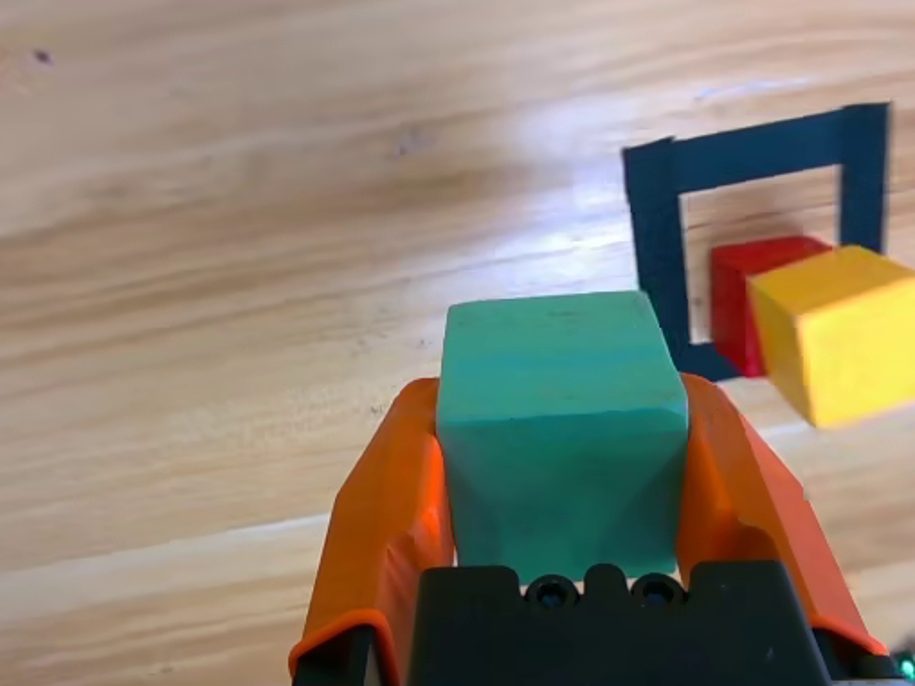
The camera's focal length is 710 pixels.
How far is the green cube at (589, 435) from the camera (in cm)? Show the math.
True span ≈ 3.9 cm
Edges: (441, 445), (686, 429)
Apparent span = √((686 - 441)² + (445 - 429)²) = 246 px
Distance = focal length × true span / apparent span = 710 × 3.9 / 246 = 11.3 cm
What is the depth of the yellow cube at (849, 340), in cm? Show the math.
True span ≈ 5.3 cm
Edges: (821, 255), (874, 412)
Apparent span = √((874 - 821)² + (412 - 255)²) = 166 px
Distance = focal length × true span / apparent span = 710 × 5.3 / 166 = 22.7 cm
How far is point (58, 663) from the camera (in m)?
0.33
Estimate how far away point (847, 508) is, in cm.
33.3
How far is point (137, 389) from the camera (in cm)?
27.9
